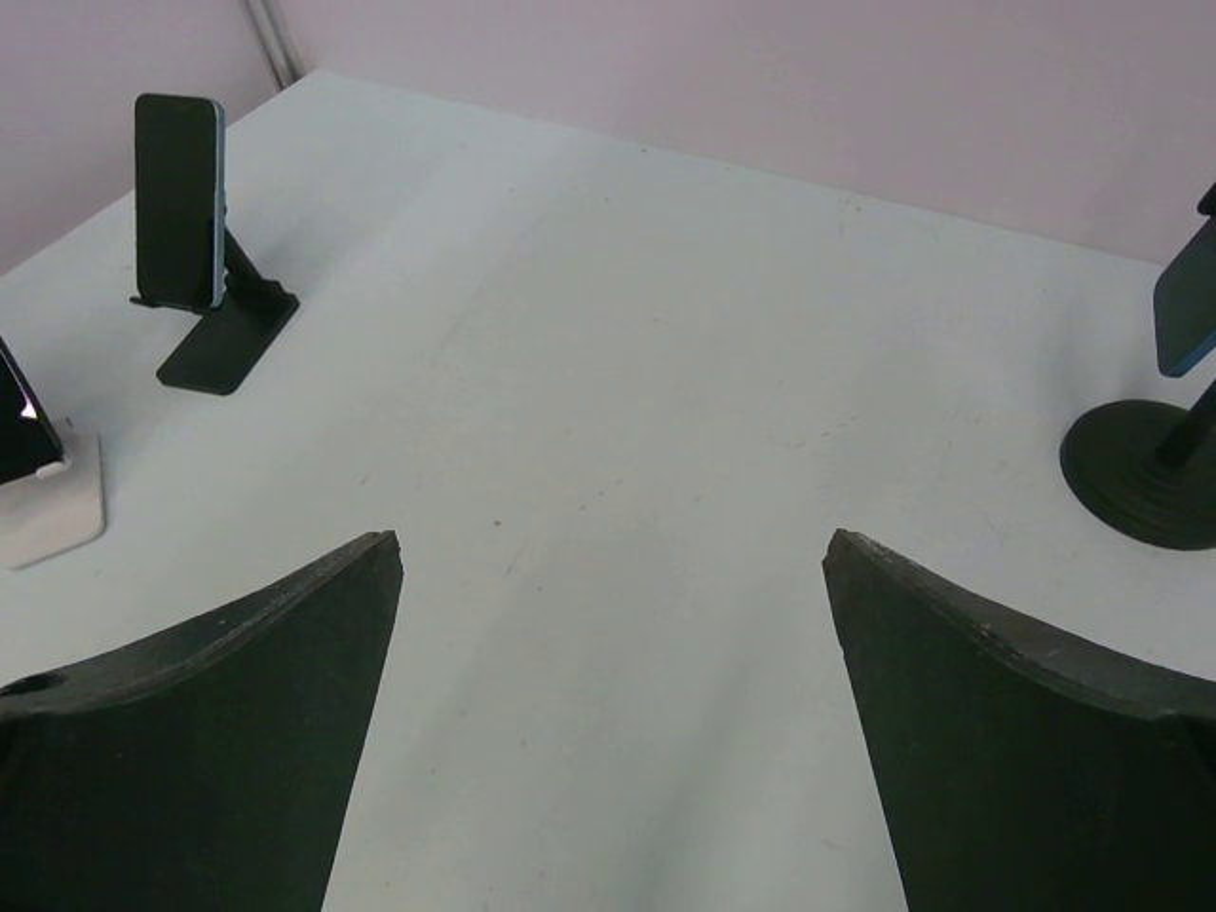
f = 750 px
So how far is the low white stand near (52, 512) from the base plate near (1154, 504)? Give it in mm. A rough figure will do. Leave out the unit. 724
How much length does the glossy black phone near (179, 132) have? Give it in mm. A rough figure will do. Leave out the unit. 143
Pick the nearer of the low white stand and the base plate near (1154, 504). base plate
